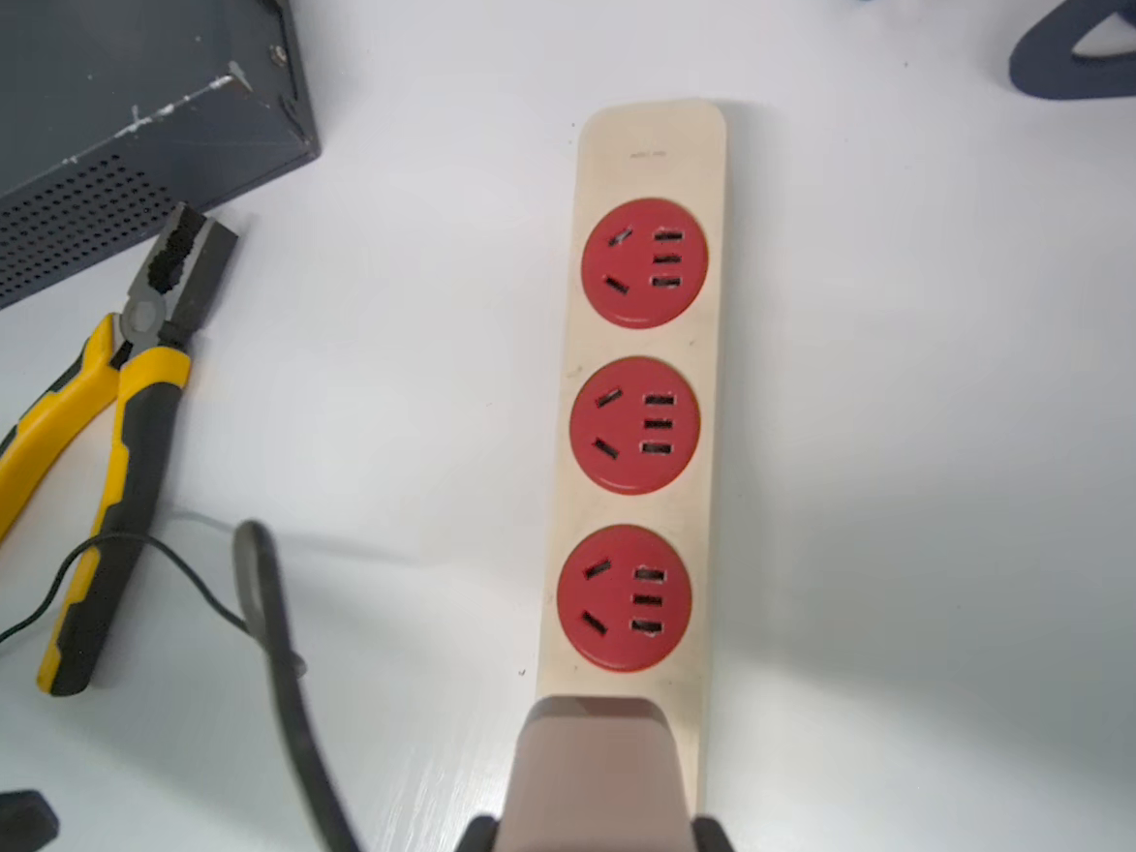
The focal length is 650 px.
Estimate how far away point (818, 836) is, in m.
0.185
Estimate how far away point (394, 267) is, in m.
0.242
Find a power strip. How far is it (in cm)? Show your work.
Location: (629, 541)
Edges: (561, 447), (713, 457)
Apparent size = sqrt((713 - 561)^2 + (457 - 447)^2) = 152 px
True size: about 4.3 cm
Distance = focal length * true size / apparent size = 650 * 4.3 / 152 = 18.4 cm
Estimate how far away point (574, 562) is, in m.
0.182
